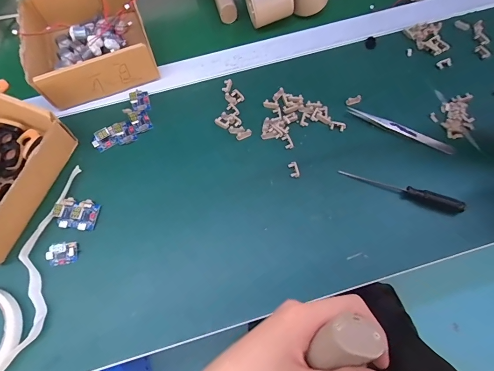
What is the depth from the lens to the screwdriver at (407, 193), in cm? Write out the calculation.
Edges: (340, 170), (463, 211)
Actual size across the line of sight ≈ 14.5 cm
Size in the image = √((463 - 340)² + (211 - 170)²) = 130 px
Focal length ≈ 310 px
Depth = focal length · actual size / size in the image = 310 · 14.5 / 130 = 34.6 cm
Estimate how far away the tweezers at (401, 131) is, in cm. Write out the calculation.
Edges: (346, 108), (455, 152)
Actual size across the line of sight ≈ 14.3 cm
Size in the image = √((455 - 346)² + (152 - 108)²) = 118 px
Depth = focal length · actual size / size in the image = 310 · 14.3 / 118 = 37.6 cm
